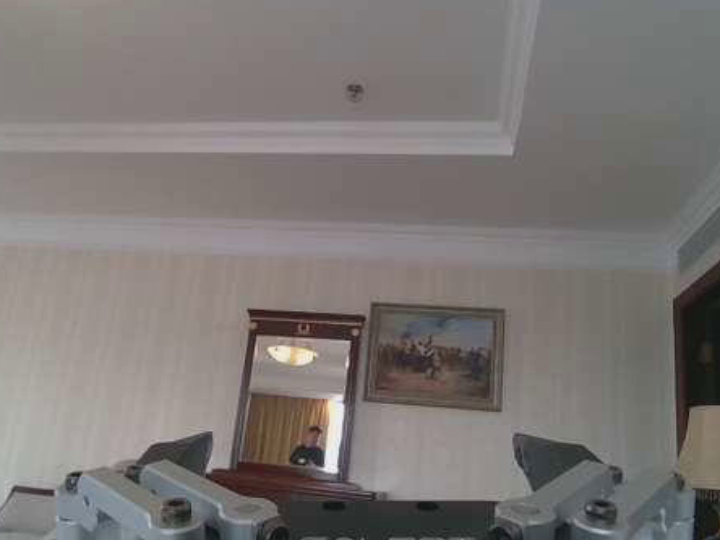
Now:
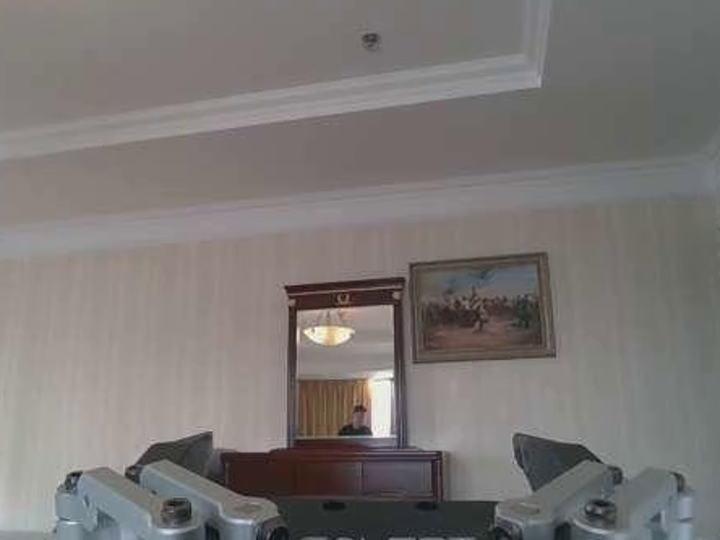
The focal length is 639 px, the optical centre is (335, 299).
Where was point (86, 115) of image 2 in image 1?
[72, 120]
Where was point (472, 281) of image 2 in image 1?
[430, 328]
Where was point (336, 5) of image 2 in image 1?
[324, 55]
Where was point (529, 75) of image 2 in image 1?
[503, 143]
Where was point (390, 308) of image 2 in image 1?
[347, 344]
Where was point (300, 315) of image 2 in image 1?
[260, 340]
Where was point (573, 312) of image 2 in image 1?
[522, 370]
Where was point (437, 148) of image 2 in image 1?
[410, 196]
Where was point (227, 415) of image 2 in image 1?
[175, 429]
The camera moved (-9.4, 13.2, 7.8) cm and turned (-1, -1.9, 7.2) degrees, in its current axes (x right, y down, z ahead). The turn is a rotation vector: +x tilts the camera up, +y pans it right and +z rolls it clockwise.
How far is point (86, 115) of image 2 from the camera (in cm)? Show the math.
Match in image 1: (72, 120)
Lens distortion: small
With the camera's turn undone = (72, 120) rotated by (1, 1.9, -7.2) degrees = (75, 143)
Disparity in y = 143 - 115 = 28 px
Pixels from centre = 143 - 299 = -156 px
Depth = (focal length * move down - pixels from centre * move ahead) / disparity = (639 * 13.2 - (-156) * 7.8) / 28 = (8434.8 - (-1216.8)) / 28 = 9651.6 / 28 = 344.7 cm
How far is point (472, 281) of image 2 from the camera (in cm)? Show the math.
Match in image 1: (430, 328)
Lens distortion: small
With the camera's turn undone = (430, 328) rotated by (1, 1.9, -7.2) degrees = (454, 303)
Disparity in y = 303 - 281 = 22 px
Pixels from centre = 303 - 299 = 4 px
Depth = (focal length * move down - pixels from centre * move ahead) / disparity = (639 * 13.2 - 4 * 7.8) / 22 = (8434.8 - 31.2) / 22 = 8403.6 / 22 = 382.0 cm
